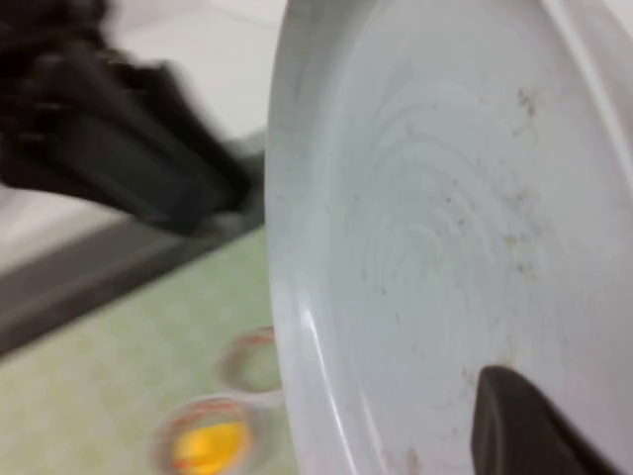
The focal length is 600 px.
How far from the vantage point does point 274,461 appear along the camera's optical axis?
50.9 centimetres

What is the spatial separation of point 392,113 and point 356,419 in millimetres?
108

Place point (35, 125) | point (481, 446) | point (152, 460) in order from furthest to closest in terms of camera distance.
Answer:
point (152, 460) → point (35, 125) → point (481, 446)

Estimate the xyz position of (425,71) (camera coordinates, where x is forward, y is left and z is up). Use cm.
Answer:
(14.7, -2.7, 4.3)

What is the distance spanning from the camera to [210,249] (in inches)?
29.15

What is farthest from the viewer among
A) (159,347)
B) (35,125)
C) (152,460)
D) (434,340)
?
(159,347)

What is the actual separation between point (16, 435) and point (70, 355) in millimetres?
97

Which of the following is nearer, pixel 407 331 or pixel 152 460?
pixel 407 331

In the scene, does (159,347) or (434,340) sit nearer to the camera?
(434,340)

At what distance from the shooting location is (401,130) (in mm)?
164

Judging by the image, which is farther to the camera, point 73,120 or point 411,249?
point 73,120

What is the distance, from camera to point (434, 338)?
0.555 feet

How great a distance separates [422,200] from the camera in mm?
162

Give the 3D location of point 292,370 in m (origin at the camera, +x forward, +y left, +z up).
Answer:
(0.225, 0.008, -0.045)

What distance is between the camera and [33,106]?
205 millimetres

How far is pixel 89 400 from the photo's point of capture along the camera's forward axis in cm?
58.9

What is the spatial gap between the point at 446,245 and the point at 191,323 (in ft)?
1.725

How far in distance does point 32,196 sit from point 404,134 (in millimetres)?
713

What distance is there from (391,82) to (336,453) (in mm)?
126

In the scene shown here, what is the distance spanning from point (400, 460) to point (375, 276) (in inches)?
2.31

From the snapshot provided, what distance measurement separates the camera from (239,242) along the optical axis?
2.426 feet

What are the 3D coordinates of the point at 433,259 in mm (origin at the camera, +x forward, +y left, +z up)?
(163, -32, -2)

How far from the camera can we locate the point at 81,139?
21.2 cm
